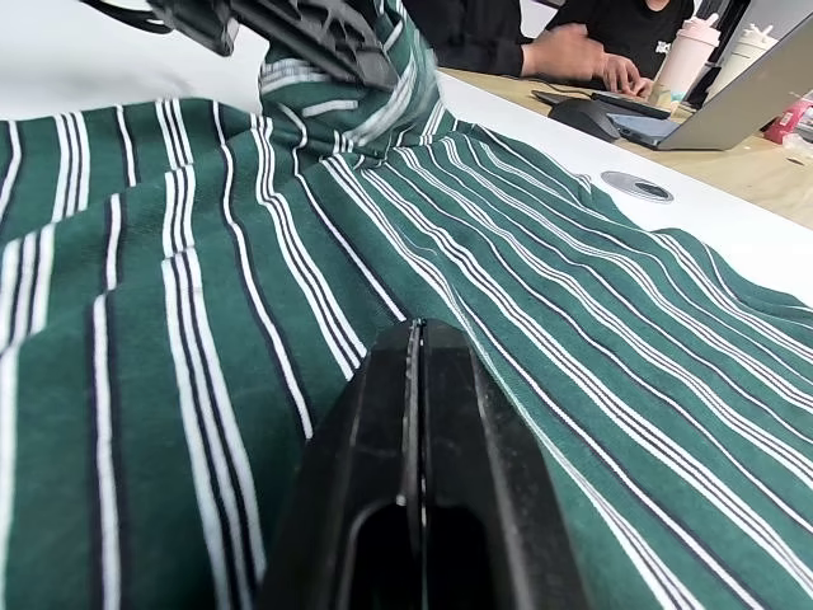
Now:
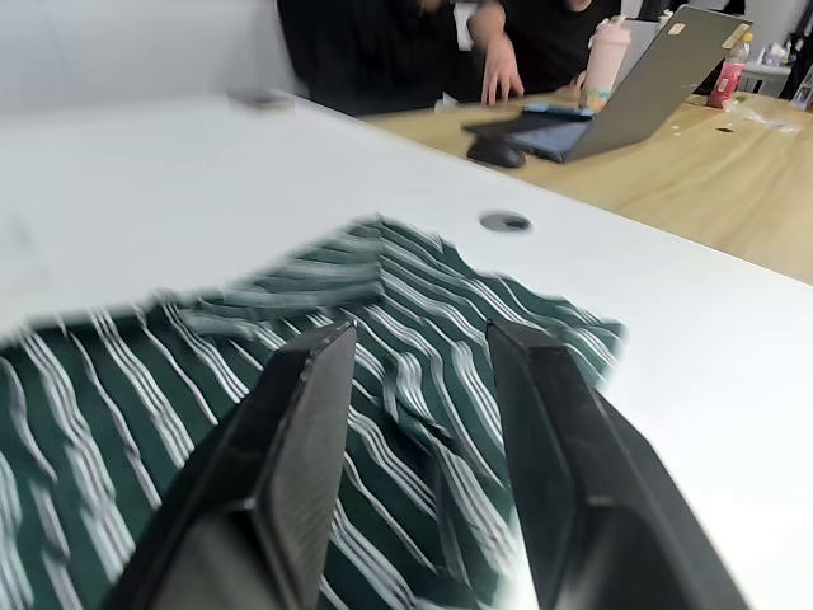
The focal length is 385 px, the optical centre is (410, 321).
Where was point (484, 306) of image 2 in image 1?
[681, 277]
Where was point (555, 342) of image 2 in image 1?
on the gripper
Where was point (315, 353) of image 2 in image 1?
on the gripper
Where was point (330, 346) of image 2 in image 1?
on the gripper
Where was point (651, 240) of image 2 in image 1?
out of view
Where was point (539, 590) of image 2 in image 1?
on the gripper
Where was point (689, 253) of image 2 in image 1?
out of view
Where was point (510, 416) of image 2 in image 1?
on the gripper
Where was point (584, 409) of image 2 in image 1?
on the gripper
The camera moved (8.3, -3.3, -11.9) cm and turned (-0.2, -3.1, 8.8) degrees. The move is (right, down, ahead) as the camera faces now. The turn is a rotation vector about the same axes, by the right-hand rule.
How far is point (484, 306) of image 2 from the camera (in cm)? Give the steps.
Match in image 1: (681, 277)
Lens distortion: small
Corrected for the turn = (681, 277) rotated by (0.2, 3.1, -8.8) degrees = (703, 230)
Disparity in x = 703 − 484 = 219 px
Pixels from centre = 703 − 410 = 293 px
Depth = (focal length × move right − pixels from centre × move ahead) / disparity = (385 × 8.3 − 293 × (-11.9)) / 219 = (3195.5 − (-3486.7)) / 219 = 6682.2 / 219 = 30.5 cm
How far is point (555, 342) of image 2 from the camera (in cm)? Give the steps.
Match in image 1: it moves with the camera, so can't triangulate
Estimated depth ≈ 7.6 cm
